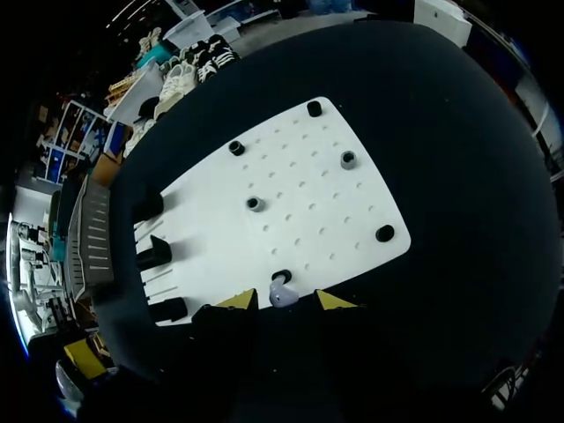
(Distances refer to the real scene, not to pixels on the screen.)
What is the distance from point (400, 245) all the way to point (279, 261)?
9.3 cm

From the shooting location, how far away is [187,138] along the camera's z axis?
0.207 m

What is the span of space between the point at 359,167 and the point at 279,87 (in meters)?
0.138

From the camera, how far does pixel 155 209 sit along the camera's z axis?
174 mm

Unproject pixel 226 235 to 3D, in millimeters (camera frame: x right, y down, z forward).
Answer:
(-52, 13, 157)

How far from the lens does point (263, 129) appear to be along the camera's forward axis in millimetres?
162

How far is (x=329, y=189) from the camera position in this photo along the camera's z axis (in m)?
0.137

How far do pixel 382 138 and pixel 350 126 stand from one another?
0.031 metres

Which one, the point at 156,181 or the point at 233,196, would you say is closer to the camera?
the point at 233,196

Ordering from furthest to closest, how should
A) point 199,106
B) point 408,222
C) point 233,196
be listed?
point 199,106 > point 233,196 > point 408,222

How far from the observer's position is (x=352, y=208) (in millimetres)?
131

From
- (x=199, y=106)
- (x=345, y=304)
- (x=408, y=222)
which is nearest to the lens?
(x=345, y=304)

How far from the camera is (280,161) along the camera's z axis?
0.499ft

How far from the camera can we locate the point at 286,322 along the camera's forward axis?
5.50 inches

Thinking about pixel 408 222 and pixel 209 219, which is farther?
pixel 209 219

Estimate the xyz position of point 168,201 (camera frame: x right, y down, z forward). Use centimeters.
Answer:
(-13.8, -2.4, 18.7)

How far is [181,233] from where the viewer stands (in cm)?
17.4

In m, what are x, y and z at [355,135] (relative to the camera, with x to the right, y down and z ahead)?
(0.059, -0.073, 0.137)

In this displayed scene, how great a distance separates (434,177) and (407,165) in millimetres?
28

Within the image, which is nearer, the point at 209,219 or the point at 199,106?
the point at 209,219

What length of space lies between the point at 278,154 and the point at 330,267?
0.335 ft

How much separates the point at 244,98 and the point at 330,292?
0.753ft

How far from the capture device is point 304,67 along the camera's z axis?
0.566ft
